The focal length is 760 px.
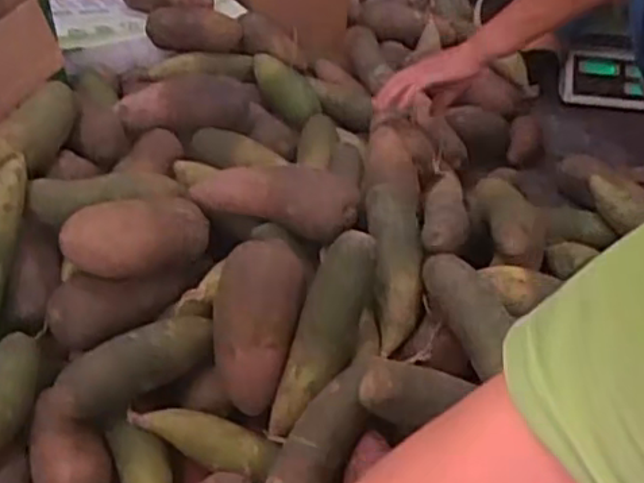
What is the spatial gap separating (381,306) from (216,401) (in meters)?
0.19

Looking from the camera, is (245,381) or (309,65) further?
(309,65)

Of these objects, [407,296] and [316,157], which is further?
[316,157]

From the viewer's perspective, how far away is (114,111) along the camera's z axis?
96.7cm

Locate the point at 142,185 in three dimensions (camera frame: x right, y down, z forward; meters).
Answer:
(-0.200, -0.062, 0.847)

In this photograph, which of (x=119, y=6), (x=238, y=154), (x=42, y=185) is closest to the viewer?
(x=42, y=185)

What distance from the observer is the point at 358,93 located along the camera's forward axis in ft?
4.09

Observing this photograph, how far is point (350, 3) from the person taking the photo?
1.59m

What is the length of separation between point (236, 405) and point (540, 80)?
96.2cm

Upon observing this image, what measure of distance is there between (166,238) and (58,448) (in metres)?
0.23

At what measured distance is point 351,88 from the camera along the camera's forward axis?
1254 millimetres

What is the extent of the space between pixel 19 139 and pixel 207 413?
1.249 feet

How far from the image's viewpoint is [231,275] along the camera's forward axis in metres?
0.74

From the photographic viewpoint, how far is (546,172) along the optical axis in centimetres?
123.9

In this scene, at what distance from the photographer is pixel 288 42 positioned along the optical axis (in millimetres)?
1338

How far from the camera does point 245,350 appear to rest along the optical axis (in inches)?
28.80

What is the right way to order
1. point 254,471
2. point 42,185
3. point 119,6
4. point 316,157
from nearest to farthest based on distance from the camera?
point 254,471, point 42,185, point 316,157, point 119,6

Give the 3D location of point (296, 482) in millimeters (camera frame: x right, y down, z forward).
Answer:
(-22, 206, 645)

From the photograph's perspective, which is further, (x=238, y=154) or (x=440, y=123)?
(x=440, y=123)

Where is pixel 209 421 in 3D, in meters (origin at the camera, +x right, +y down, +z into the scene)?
(-0.108, 0.173, 0.723)

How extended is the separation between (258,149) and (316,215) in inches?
6.45

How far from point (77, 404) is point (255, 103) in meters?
0.61

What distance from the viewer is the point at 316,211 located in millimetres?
825
